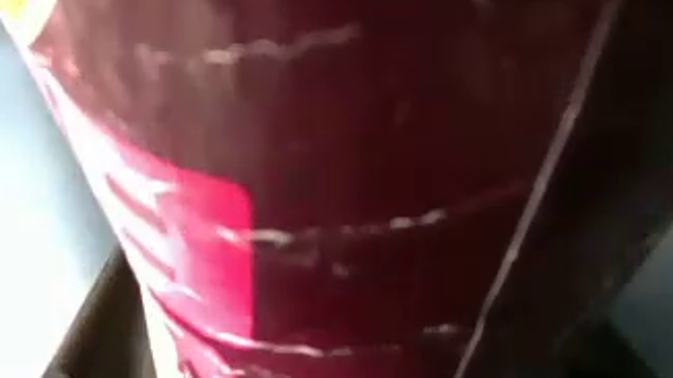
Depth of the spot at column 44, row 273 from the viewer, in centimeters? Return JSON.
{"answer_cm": 19.2}
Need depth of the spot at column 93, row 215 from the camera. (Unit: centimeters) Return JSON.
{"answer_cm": 20.3}
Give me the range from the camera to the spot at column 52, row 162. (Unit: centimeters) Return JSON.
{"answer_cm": 21.1}
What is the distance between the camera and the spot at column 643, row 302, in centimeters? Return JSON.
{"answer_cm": 20.2}
